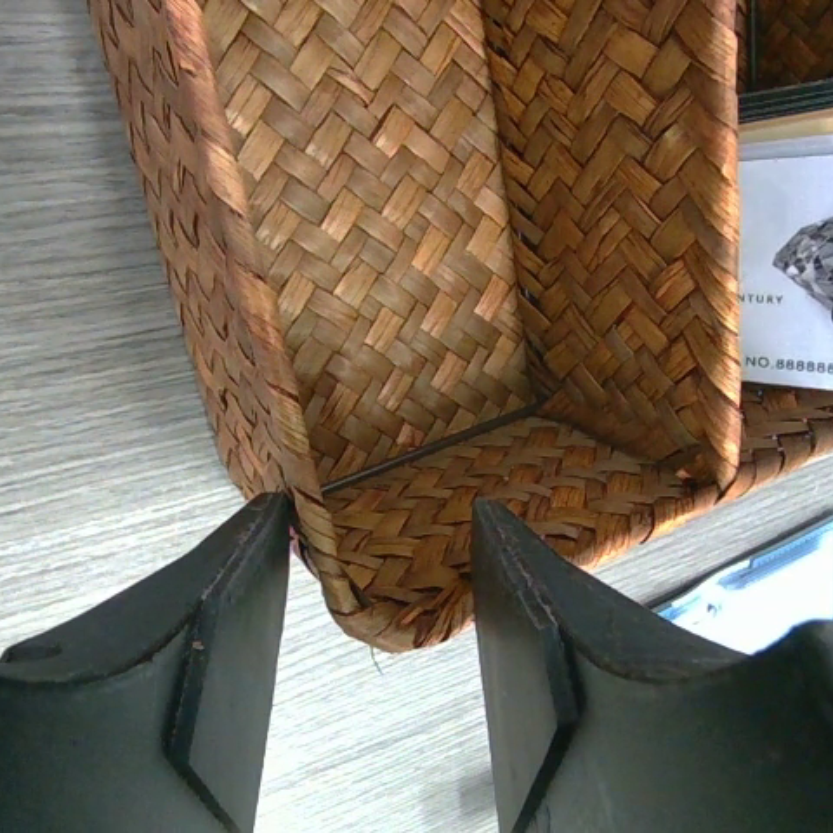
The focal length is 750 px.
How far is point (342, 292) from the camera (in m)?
0.20
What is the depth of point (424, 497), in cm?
19.4
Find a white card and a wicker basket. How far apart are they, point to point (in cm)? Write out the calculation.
White card: pixel (809, 195), depth ≈ 18.0 cm
Wicker basket: pixel (436, 169), depth ≈ 20.0 cm
Difference in the image plane ≈ 9.0 cm
Depth difference = 20.0 - 18.0 = 2.0 cm
Total distance = √(difference in the image plane² + depth difference²) = √(9.0² + 2.0²) = 9.2 cm
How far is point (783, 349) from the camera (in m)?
0.20
